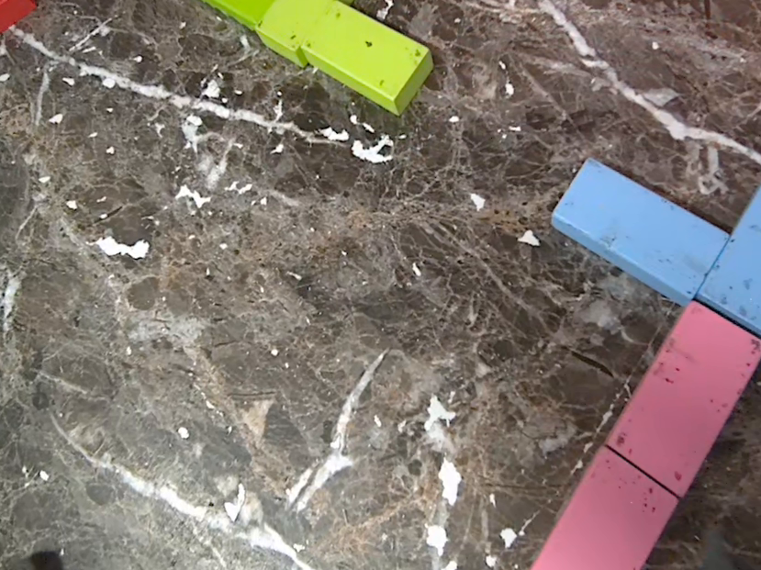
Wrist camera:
How far should the jaws open to grab the lime green block seen at (356, 50)?
[a] 3.3 cm
[b] 6.2 cm
=> a
